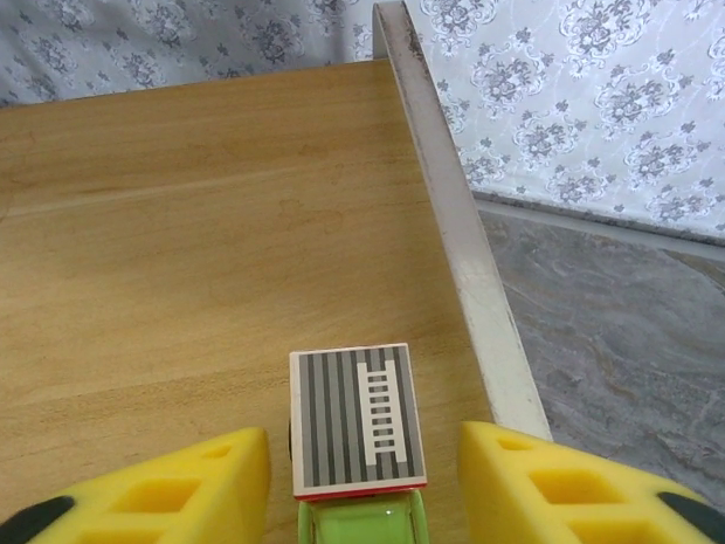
Input: Along the viewing direction, how far away is the grey-topped truck at (358, 426) in inches? Reply in plain English.
Output: Relative to the camera, the grey-topped truck at (358, 426) sits at a depth of 3.6 in.
Input: What is the distance between the camera and the surface at (73, 355) in inches? Reply in plain English.
Output: The camera's distance to the surface at (73, 355) comes out to 5.3 in.
Input: Can you tell how far the surface at (712, 432) is from the camera in inches? Reply in plain English.
Output: Seen from the camera, the surface at (712, 432) lies at a depth of 17.4 in.
Input: Hey, which is nearer the camera, the surface at (289, 197) or the surface at (295, 405)? Reply in plain English.
Output: In the depth comparison of the surface at (289, 197) and the surface at (295, 405), the closer one is the surface at (295, 405).
Input: how far away is the surface at (333, 213) from the camera in this shot
Give it in inches. Reply in plain English.
Output: The surface at (333, 213) sits 6.2 in from the camera.
Input: Looking at this photo, what's the depth of the surface at (322, 158) in inches? Reply in plain English.
Output: The depth of the surface at (322, 158) is 6.6 in.
Input: How far is the shelf at (159, 261) from me, looking through this camera in inches? Reply in plain English.
Output: The camera sees the shelf at (159, 261) at a depth of 5.9 in.
Input: the surface at (377, 31) further than 5 in from cam
Output: Yes.
